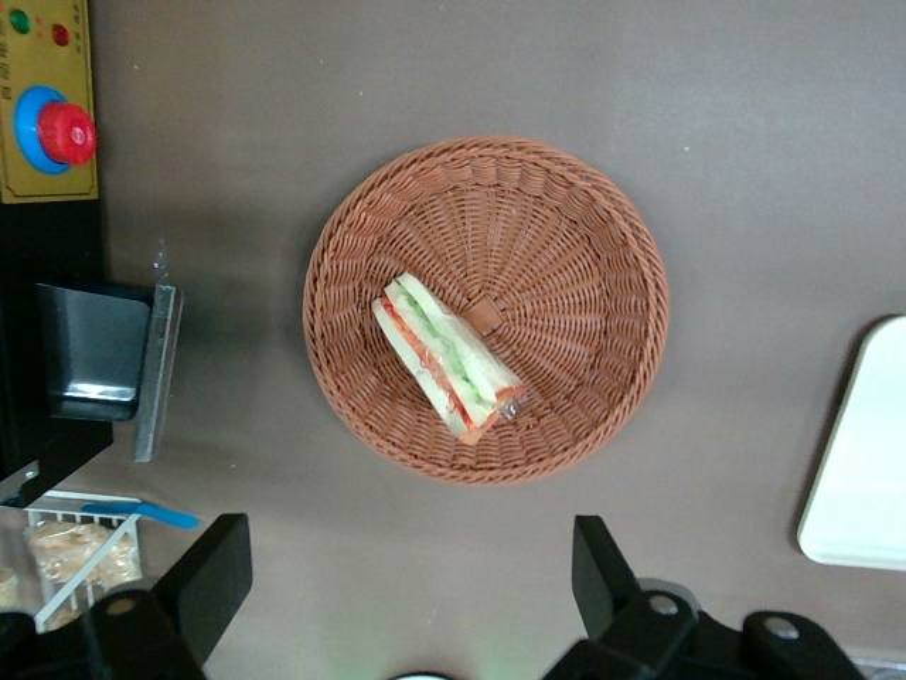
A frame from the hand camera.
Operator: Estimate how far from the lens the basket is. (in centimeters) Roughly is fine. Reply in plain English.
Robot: Maybe 47 centimetres.
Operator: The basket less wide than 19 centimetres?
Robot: No
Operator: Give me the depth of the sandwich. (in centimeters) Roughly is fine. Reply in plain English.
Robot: Around 42 centimetres.
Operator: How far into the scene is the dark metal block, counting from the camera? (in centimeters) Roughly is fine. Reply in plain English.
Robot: I'd estimate 45 centimetres.
